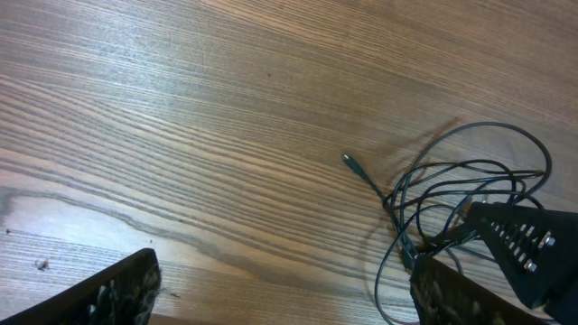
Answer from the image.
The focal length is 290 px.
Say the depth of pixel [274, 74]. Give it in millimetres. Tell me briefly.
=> 313 millimetres or so.
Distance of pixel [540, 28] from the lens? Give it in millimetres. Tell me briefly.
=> Its depth is about 344 millimetres.
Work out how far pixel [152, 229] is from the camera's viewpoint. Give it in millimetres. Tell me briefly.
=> Roughly 315 millimetres.
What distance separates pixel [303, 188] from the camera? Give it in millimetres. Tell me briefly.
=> Pixel [303, 188] sits about 330 millimetres away.
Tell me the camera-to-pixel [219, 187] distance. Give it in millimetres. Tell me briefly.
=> That's 319 millimetres.
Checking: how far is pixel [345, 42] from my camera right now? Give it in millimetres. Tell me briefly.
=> Estimated at 319 millimetres.
